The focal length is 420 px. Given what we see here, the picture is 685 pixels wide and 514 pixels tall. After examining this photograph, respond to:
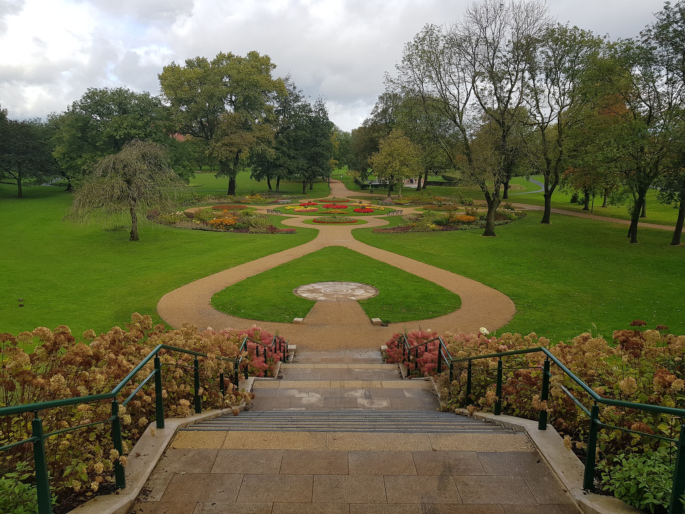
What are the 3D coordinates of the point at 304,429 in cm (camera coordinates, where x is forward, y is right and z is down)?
(493, -45, 202)

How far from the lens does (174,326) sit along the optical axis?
12016mm

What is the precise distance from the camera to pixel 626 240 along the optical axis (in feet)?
81.0

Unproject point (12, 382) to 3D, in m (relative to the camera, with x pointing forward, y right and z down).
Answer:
(4.02, -3.15, 1.20)

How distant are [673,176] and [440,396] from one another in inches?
820

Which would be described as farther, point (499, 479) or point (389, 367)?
point (389, 367)

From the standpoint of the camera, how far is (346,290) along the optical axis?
15.7 meters

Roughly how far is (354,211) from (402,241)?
618 inches

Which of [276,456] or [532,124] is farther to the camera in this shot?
[532,124]

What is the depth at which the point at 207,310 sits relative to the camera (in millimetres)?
13414

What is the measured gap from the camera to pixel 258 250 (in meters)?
22.5

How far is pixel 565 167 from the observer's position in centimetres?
3334

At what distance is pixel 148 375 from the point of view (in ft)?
15.9

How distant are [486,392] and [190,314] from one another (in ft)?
32.3

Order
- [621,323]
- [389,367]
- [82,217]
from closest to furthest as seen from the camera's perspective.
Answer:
1. [389,367]
2. [621,323]
3. [82,217]

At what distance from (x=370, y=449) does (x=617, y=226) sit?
3294cm

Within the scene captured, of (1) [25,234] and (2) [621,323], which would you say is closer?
(2) [621,323]

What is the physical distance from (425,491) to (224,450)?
6.64ft

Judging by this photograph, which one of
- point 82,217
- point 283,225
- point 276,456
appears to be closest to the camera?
point 276,456

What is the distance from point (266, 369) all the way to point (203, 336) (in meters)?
2.38

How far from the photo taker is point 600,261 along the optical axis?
19.9 meters

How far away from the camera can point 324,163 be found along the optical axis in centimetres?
5731

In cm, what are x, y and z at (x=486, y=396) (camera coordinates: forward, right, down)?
(581, 199, 192)
